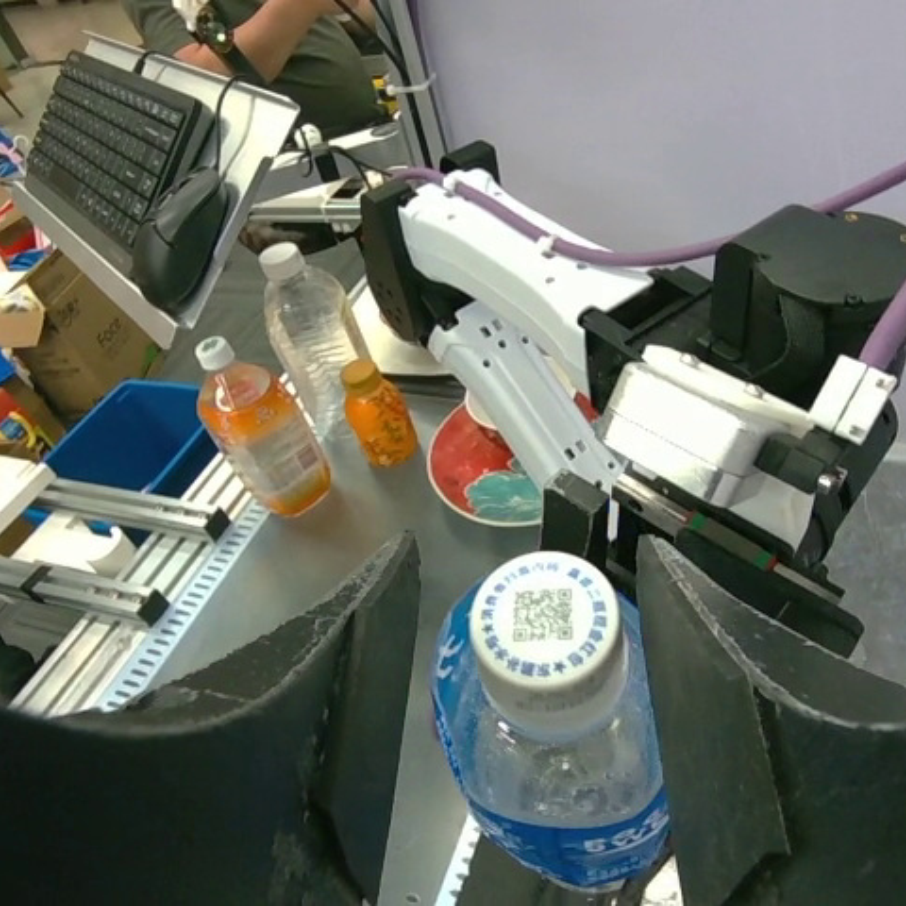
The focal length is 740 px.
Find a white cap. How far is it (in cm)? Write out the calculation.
Position in the image: (548, 640)
Endpoints: (533, 554), (564, 734)
Span in the image = sqrt((564 - 533)**2 + (734 - 554)**2) = 183 px
True span ~ 3.5 cm
Depth = focal length * true span / span in the image = 740 * 3.5 / 183 = 14.2 cm
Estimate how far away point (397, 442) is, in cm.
80.1
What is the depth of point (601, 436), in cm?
20.1
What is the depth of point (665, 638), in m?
0.115
